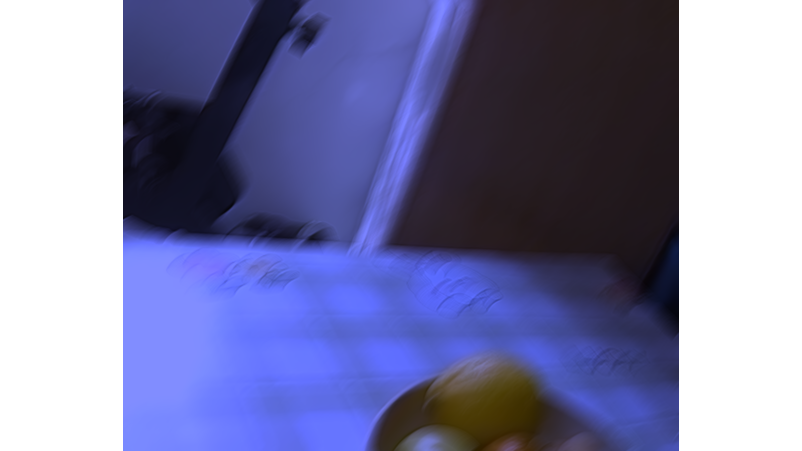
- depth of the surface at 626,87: 65.3 cm
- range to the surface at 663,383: 50.3 cm
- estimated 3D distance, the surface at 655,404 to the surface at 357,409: 26.6 cm
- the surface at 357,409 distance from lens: 34.0 cm
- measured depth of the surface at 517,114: 67.1 cm
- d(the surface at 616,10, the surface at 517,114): 16.3 cm
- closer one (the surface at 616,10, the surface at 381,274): The surface at 381,274
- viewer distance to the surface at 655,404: 46.7 cm
